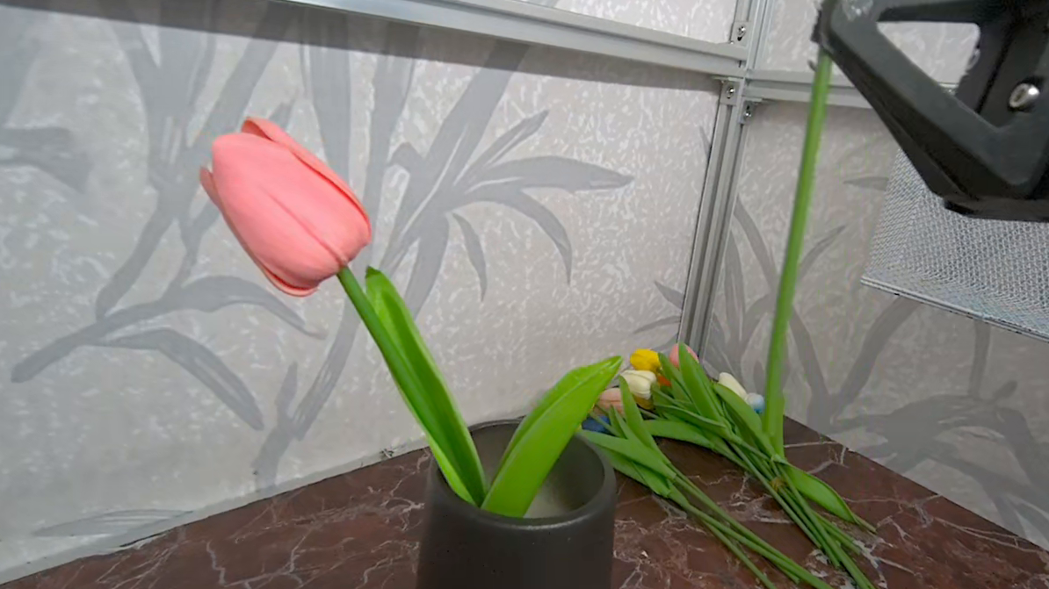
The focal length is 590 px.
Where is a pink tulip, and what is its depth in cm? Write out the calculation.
Pixel: (289, 207)
Edge pixels: (238, 238), (326, 165)
Span in the image = √((326 − 238)² + (238 − 165)²) = 114 px
Real span ≈ 3.2 cm
Distance = focal length × real span / span in the image = 590 × 3.2 / 114 = 16.6 cm
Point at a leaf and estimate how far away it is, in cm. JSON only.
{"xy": [546, 430], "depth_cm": 20.2}
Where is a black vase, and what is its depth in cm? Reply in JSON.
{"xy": [511, 580], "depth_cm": 20.6}
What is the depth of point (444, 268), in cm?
61.5
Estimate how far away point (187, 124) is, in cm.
43.3
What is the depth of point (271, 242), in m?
0.173
